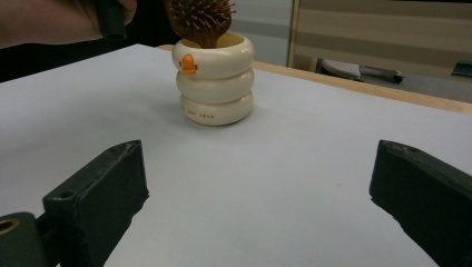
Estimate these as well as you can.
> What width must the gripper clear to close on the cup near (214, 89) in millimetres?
It's about 96 mm across.
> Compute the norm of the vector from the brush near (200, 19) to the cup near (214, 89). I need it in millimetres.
The distance is about 85 mm.
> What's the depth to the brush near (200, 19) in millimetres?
About 286 mm.
